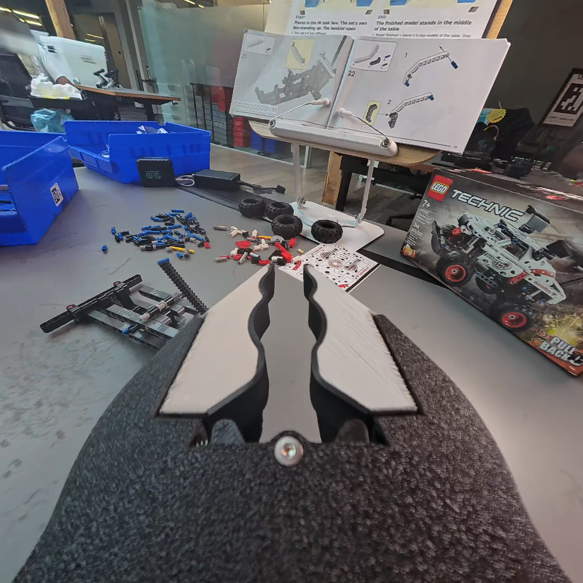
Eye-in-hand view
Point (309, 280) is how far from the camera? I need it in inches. Around 4.9 inches.
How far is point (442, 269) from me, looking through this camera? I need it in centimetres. Close to 36.6 centimetres.
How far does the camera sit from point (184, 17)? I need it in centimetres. It's roughly 406.6 centimetres from the lens.
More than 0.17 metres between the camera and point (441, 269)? Yes
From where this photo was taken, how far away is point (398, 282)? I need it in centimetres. About 36.9 centimetres.
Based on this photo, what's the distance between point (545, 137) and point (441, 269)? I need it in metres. The distance is about 2.391 metres.
